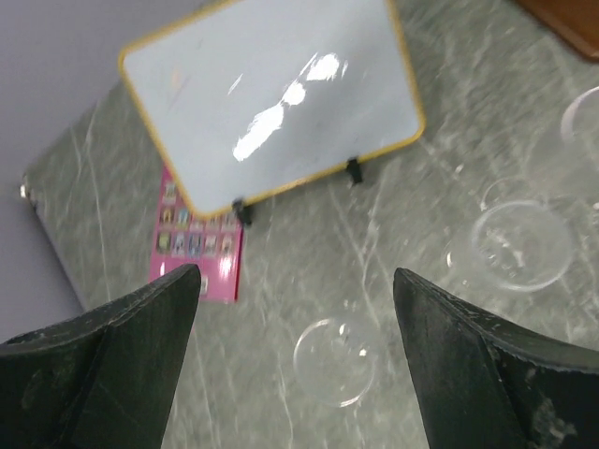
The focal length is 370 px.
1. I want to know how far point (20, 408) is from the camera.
57mm
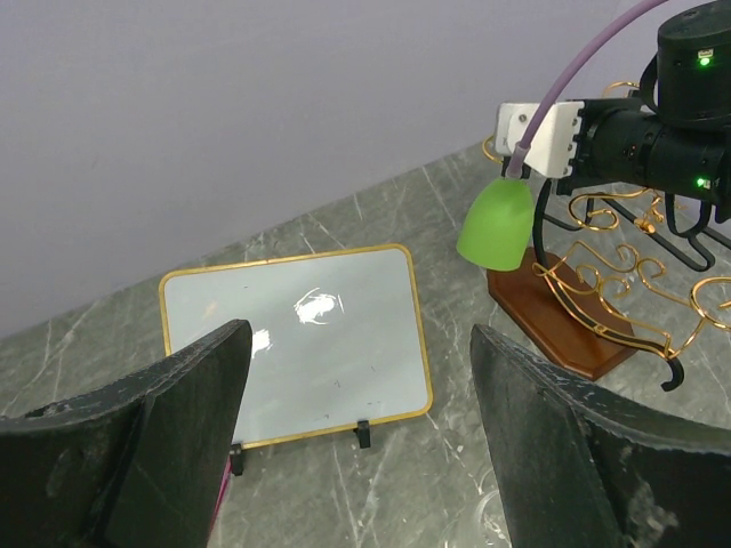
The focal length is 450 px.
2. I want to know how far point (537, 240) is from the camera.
627mm
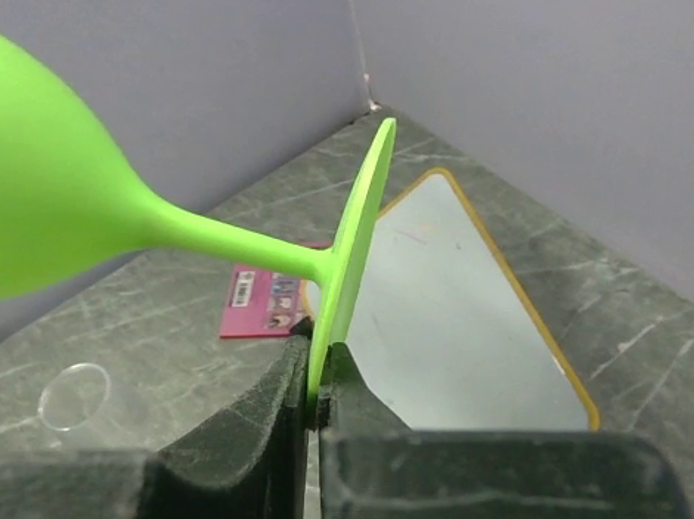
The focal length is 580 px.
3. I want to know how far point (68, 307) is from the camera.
752mm
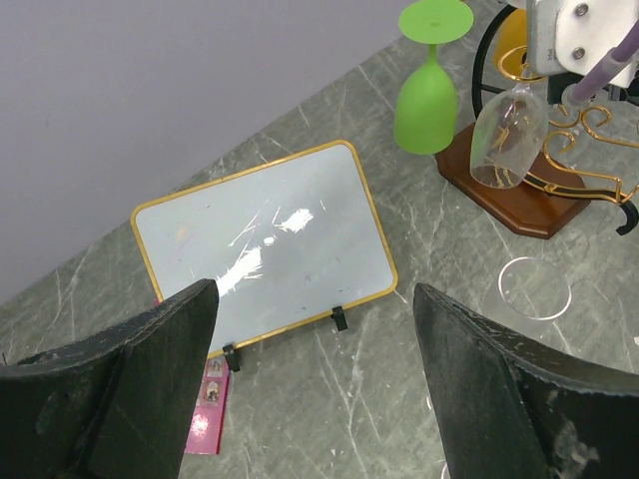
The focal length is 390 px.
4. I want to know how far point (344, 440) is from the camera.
460mm
